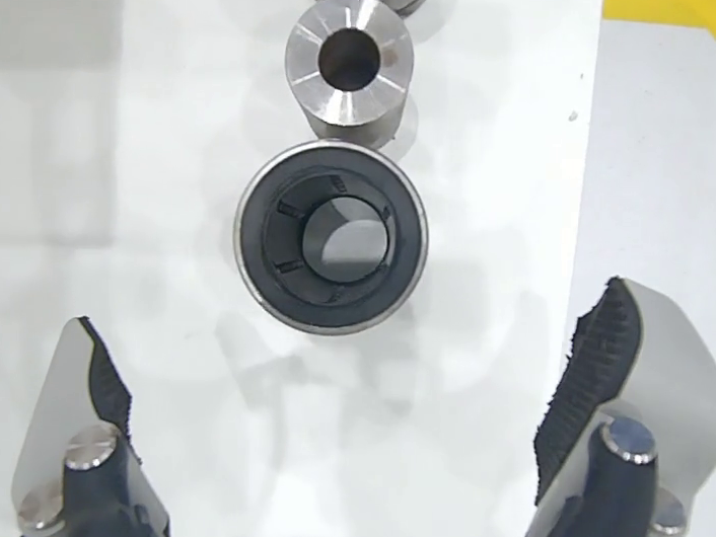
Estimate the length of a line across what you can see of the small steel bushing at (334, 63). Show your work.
Real size ≈ 3.7 cm
Edges: (286, 54), (409, 79)
Size in the image = √((409 - 286)² + (79 - 54)²) = 126 px
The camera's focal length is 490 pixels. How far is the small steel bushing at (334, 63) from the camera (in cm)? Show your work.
Depth = focal length × real size / size in the image = 490 × 3.7 / 126 = 14.4 cm
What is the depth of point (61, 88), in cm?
19.4
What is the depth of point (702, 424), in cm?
7.9
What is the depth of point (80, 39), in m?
0.19
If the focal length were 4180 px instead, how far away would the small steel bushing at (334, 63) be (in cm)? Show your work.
Depth = focal length × real size / size in the image = 4180 × 3.7 / 126 = 122.7 cm
